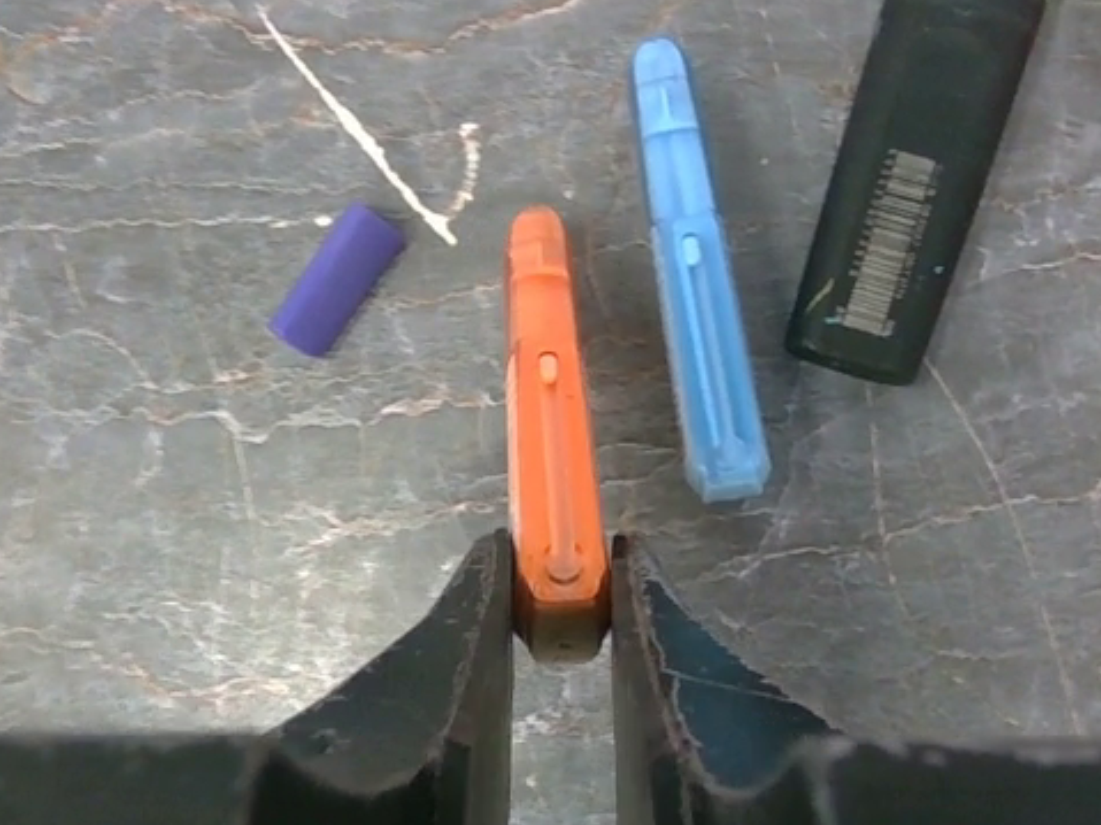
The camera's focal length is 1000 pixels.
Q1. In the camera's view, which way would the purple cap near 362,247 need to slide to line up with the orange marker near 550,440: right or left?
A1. right

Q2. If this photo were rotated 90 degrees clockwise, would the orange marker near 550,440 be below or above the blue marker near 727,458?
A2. above

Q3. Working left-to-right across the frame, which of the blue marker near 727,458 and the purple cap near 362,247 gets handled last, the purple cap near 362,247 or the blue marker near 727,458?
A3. the blue marker

